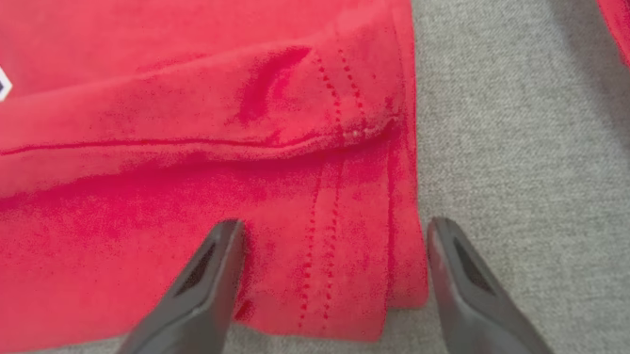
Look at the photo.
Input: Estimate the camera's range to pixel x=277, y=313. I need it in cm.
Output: Roughly 11.0 centimetres.
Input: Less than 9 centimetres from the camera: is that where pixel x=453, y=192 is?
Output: No.
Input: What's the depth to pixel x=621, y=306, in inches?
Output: Roughly 3.9 inches.
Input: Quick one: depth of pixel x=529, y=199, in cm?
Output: Roughly 11.2 centimetres.
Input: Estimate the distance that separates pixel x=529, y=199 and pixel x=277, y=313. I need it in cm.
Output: Roughly 6.8 centimetres.
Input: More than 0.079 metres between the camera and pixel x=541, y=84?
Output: Yes.
